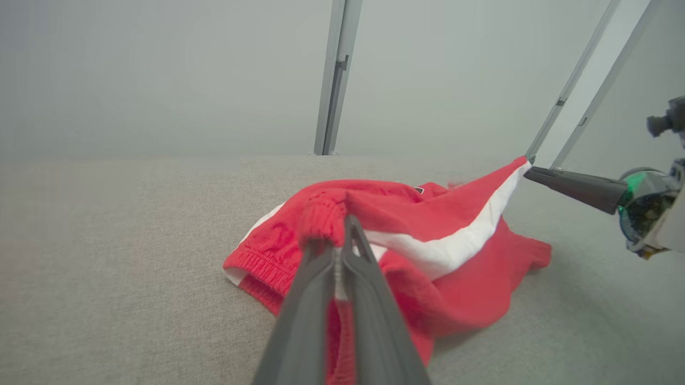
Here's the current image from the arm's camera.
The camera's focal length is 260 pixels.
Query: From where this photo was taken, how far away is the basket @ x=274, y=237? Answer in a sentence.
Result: I don't see any basket in this image.
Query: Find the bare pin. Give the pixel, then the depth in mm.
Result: No bare pin in view, so I can't say.
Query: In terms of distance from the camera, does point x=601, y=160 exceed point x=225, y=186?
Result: yep
